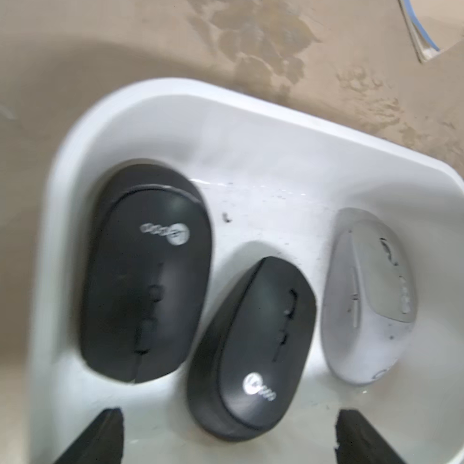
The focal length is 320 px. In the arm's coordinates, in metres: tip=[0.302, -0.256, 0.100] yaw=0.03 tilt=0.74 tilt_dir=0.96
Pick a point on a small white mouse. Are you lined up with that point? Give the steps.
Small white mouse: at (368, 311)
Going straight down, the gripper lands at: (175, 376)
Error right in the picture ≈ 0.118 m
Error up in the picture ≈ 0.022 m
Picture right, in the arm's axes = (cos(yaw), sin(yaw)) = (cos(0.03), sin(0.03)) = (1.000, 0.030)
Picture up, in the arm's axes = (-sin(yaw), cos(yaw)) = (-0.030, 1.000)
Move = error right × picture right + error up × picture up = 0.118 × (1.000, 0.030) + 0.022 × (-0.030, 1.000) = (0.117, 0.026) m
Target = tip + move = (0.302, -0.256) + (0.117, 0.026) = (0.419, -0.230) m
Distance to move = √(0.117² + 0.026²) = 0.120 m
Lined up (within 0.02 m)? 0.120 ≥ 0.02, so no
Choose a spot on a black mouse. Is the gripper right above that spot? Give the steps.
Black mouse: at (151, 239)
Going straight down, the gripper lands at: (175, 376)
Error right in the picture ≈ -0.014 m
Error up in the picture ≈ 0.057 m
Picture right, in the arm's axes = (cos(yaw), sin(yaw)) = (cos(0.03), sin(0.03)) = (1.000, 0.030)
Picture up, in the arm's axes = (-sin(yaw), cos(yaw)) = (-0.030, 1.000)
Move = error right × picture right + error up × picture up = -0.014 × (1.000, 0.030) + 0.057 × (-0.030, 1.000) = (-0.016, 0.057) m
Target = tip + move = (0.302, -0.256) + (-0.016, 0.057) = (0.286, -0.199) m
Distance to move = √((-0.016)² + 0.057²) = 0.059 m
Lined up (within 0.02 m)? 0.059 ≥ 0.02, so no
